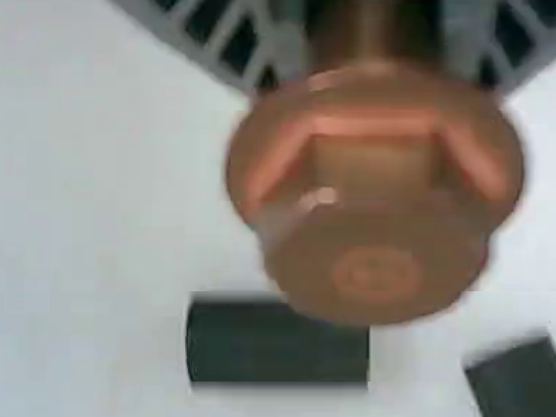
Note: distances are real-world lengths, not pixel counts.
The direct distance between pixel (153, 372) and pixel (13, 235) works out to 9 centimeters.
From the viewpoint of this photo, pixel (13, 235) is 28 centimeters away.
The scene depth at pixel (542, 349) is 28 centimeters.
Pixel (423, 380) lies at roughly 29 centimeters from the camera.
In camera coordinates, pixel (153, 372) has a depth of 28 centimeters.
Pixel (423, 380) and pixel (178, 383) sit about 11 centimeters from each other.
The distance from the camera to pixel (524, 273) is 30 centimeters.
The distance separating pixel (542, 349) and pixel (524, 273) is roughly 4 centimeters.
